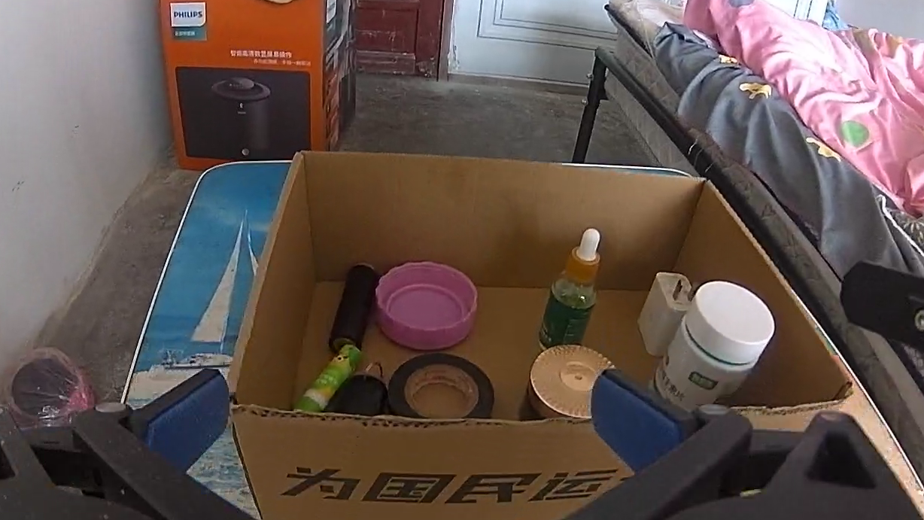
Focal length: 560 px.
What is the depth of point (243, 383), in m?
0.220
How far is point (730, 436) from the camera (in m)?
0.078
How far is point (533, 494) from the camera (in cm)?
24.7
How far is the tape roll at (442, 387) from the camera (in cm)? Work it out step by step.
Real size ≈ 6.6 cm
Edges: (387, 386), (492, 386)
Size in the image = 492 − 387 = 105 px
Depth = focal length × real size ÷ size in the image = 560 × 6.6 ÷ 105 = 35.2 cm
